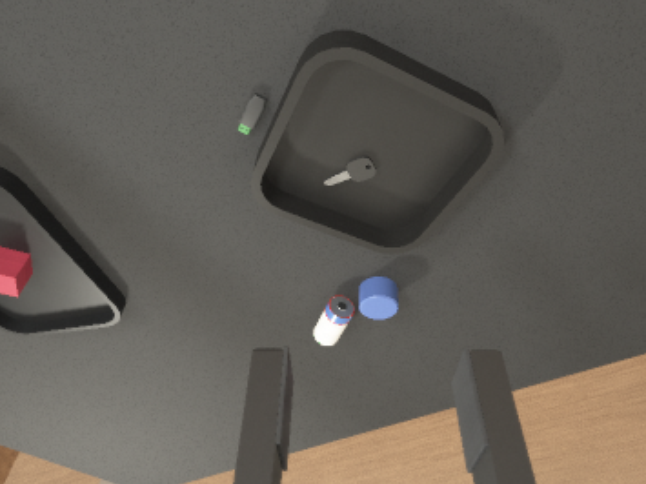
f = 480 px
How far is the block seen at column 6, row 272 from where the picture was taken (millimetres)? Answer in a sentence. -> From the lens, the block seen at column 6, row 272 is about 409 millimeters away.
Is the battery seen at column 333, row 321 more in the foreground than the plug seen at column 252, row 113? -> No.
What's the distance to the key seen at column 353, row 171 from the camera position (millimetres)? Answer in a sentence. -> The key seen at column 353, row 171 has a depth from the camera of 343 millimeters.
